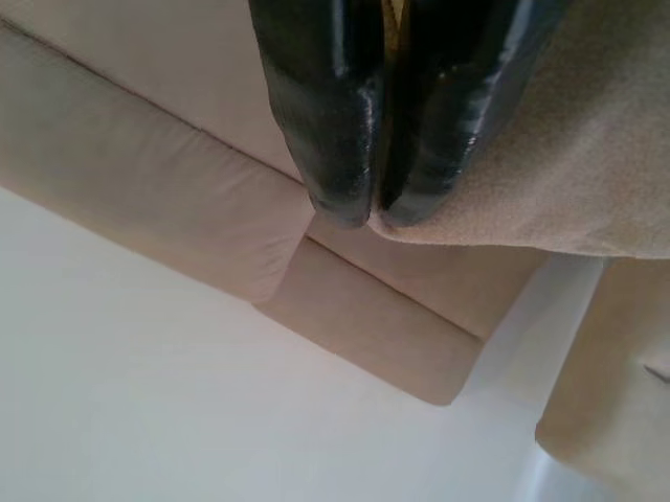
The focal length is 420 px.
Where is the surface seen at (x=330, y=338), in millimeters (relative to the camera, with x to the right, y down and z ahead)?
(-10, 184, 912)

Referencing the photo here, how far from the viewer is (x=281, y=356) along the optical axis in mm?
956

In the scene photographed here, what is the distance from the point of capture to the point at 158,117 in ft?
1.84

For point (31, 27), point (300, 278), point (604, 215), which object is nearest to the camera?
point (604, 215)

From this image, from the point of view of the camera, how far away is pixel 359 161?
6.5cm

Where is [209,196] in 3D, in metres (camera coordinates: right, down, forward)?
(-0.174, -0.080, 0.584)

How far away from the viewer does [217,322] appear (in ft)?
3.06

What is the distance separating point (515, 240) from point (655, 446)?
1.07 meters

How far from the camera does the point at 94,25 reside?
0.52 metres

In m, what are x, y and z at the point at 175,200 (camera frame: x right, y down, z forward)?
(-0.219, -0.073, 0.574)

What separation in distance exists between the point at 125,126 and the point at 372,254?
0.53 m

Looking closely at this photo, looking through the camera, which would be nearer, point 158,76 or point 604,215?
point 604,215

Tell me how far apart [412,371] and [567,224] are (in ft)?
2.88

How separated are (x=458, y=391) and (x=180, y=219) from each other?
70.8 centimetres

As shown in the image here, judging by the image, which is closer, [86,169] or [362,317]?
[86,169]

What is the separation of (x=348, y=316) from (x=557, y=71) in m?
0.84

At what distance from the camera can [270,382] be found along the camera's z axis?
942 mm

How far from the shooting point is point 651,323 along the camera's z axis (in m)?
0.85

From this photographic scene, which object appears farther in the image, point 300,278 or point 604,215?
point 300,278

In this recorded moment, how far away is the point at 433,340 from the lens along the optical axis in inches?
36.43

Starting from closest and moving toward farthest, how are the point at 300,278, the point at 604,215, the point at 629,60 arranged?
the point at 629,60 < the point at 604,215 < the point at 300,278

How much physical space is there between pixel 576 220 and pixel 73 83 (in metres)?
0.62

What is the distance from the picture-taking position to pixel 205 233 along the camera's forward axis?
0.59m
